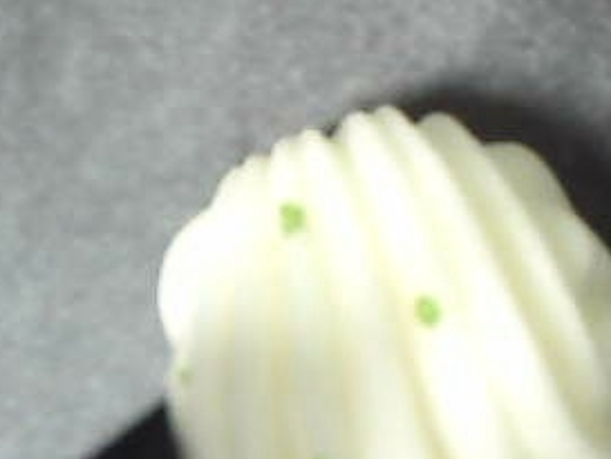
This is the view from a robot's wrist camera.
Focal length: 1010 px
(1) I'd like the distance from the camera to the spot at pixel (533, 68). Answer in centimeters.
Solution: ~11.6 cm
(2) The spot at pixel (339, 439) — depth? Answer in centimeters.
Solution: ~9.1 cm
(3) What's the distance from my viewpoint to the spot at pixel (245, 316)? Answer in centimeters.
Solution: ~9.9 cm
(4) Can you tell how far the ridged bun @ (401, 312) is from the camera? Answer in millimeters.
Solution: ~92 mm
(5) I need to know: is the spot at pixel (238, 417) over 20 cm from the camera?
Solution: No
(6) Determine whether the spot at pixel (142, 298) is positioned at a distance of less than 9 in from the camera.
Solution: Yes
